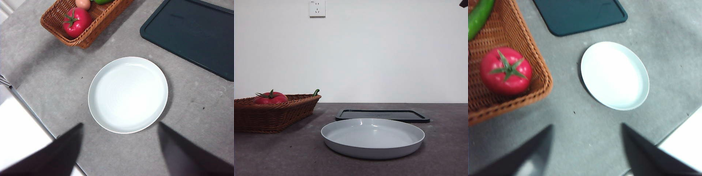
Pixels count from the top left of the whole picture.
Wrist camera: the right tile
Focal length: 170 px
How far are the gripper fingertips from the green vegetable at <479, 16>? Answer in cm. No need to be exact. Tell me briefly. The distance separating the green vegetable at <479, 16> from the fingertips is 34 cm.
